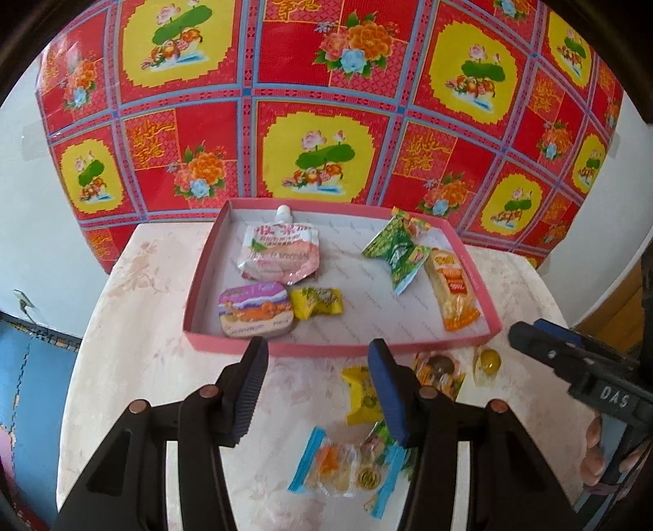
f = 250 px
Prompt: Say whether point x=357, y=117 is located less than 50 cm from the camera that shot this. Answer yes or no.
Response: Yes

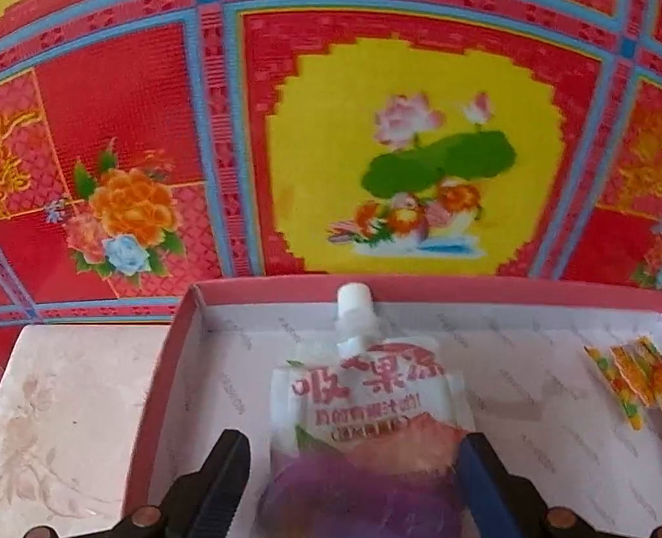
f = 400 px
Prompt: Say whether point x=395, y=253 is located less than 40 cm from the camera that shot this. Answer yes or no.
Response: Yes

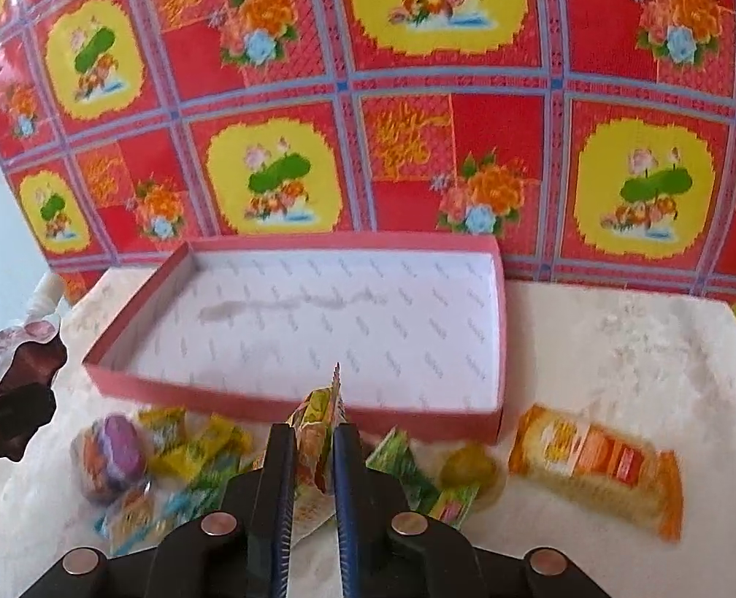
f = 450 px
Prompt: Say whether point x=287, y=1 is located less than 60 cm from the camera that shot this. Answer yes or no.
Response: Yes

